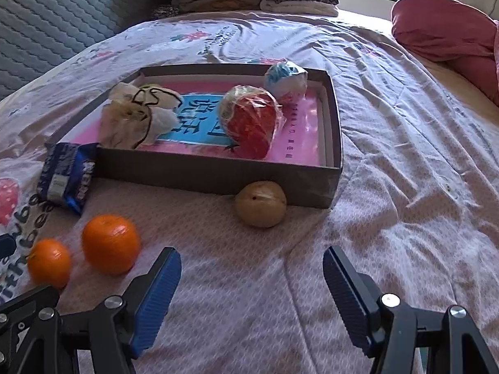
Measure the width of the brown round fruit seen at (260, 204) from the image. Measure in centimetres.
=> 3.6 centimetres
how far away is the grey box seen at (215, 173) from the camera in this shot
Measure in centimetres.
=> 18.2 centimetres
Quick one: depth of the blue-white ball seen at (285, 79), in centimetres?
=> 24.6 centimetres
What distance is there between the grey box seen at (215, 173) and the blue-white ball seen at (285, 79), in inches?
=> 5.3 inches
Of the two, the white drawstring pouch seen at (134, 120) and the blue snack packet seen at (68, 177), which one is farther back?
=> The white drawstring pouch
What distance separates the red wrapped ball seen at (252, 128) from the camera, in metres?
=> 0.199 metres
